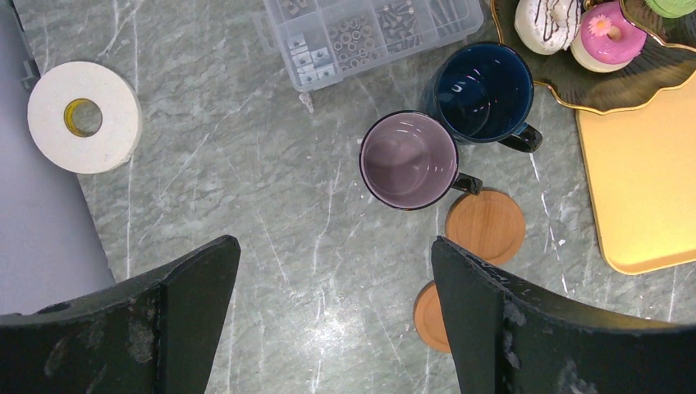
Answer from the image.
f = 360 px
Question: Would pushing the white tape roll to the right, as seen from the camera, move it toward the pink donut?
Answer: yes

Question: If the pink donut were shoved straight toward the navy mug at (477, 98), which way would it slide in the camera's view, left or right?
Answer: left

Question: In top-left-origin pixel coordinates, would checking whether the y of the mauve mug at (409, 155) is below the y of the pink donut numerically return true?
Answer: no

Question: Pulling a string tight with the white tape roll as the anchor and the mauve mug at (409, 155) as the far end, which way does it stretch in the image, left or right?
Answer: right

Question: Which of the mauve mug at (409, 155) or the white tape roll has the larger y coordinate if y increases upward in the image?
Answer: the white tape roll

